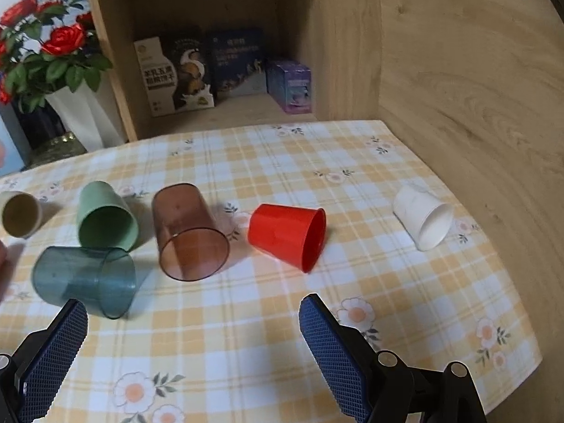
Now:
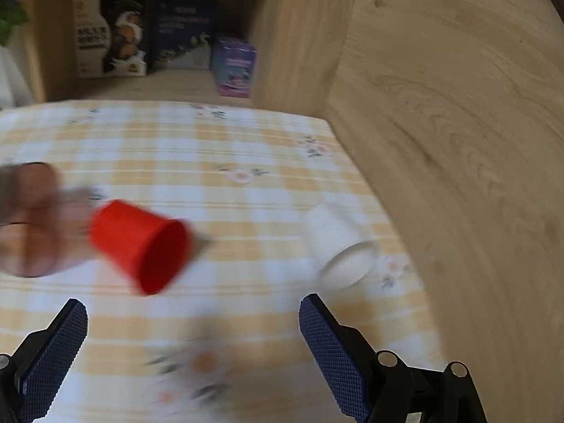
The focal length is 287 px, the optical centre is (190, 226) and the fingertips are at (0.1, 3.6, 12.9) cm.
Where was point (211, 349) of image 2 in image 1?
[359, 305]
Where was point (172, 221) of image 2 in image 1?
[318, 211]
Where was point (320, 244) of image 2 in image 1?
[412, 215]
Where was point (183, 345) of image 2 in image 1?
[339, 305]
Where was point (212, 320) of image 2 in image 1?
[354, 284]
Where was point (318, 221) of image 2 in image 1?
[408, 197]
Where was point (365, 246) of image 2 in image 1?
[443, 211]
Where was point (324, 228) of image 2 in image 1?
[414, 202]
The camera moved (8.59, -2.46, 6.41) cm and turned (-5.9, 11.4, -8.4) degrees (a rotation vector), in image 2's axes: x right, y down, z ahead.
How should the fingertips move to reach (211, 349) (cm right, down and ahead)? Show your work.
In image 1: (359, 305)
Lens distortion: too large to triangulate
Estimated depth ≈ 20.2 cm
Right of the camera ≈ 1.6 cm
Down from the camera ≈ 9.3 cm
Offset = (right, down, depth) - fingertips = (1.6, 9.3, 20.2) - (0.1, 3.6, 12.9) = (1.5, 5.7, 7.3) cm
Between the fingers? no
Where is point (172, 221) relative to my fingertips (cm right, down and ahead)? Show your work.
In image 1: (318, 211)
Lens distortion: too large to triangulate
Estimated depth ≈ 20.5 cm
Right of the camera = (x - centre x) · depth / focal length = (172 - 190) · 20.5 / 287 = -1.3 cm
Down from the camera = (y - centre y) · depth / focal length = (221 - 226) · 20.5 / 287 = -0.4 cm
Offset = (right, down, depth) - fingertips = (-1.3, -0.4, 20.5) - (0.1, 3.6, 12.9) = (-1.4, -4.0, 7.6) cm
Between the fingers? no
